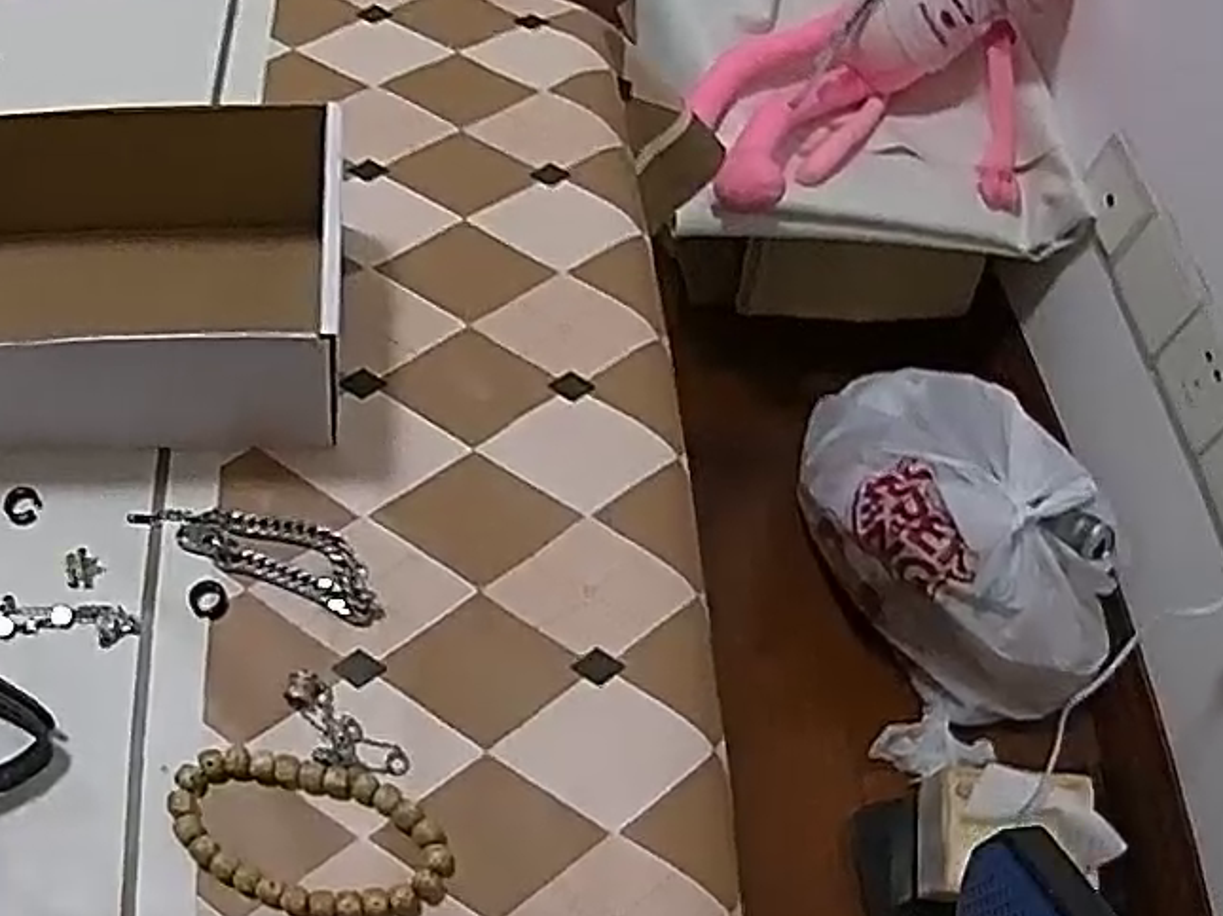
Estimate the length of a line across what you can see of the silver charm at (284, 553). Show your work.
Physical size ≈ 8.0 cm
Opposite edges: (175, 510), (374, 590)
Size in pixels = √((374 - 175)² + (590 - 510)²) = 214 px
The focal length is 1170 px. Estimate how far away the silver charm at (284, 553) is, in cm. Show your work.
Distance = focal length · physical size / size in pixels = 1170 · 8.0 / 214 = 43.7 cm
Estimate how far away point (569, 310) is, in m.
0.49
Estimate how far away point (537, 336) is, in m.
0.48
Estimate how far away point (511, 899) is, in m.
0.37
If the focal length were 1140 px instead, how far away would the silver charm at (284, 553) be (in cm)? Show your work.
Distance = focal length · physical size / size in pixels = 1140 · 8.0 / 214 = 42.6 cm
